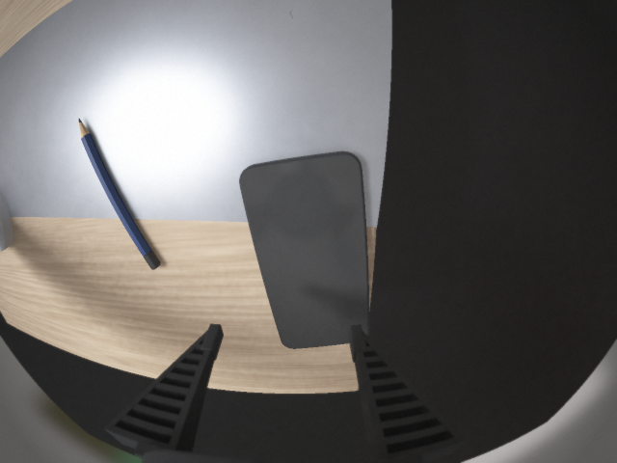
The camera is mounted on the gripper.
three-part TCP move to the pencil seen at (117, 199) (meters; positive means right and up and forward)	[-0.129, 0.053, 0.064]
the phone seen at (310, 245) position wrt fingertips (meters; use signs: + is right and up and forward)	[0.015, 0.018, 0.058]
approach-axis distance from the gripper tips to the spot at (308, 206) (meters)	0.058
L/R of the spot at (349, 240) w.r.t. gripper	right
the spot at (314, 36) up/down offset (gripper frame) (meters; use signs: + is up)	0.150
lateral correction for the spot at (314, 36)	right
